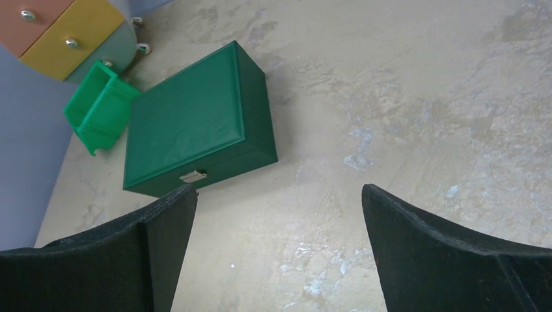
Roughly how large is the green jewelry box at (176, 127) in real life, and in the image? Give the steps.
Real size ≈ 23.8 cm
Opposite edges: (127, 144), (267, 98)
Size in pixels = √((267 - 127)² + (144 - 98)²) = 147 px
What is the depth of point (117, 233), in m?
0.081
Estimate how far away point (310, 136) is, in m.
0.408
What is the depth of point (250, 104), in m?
0.393
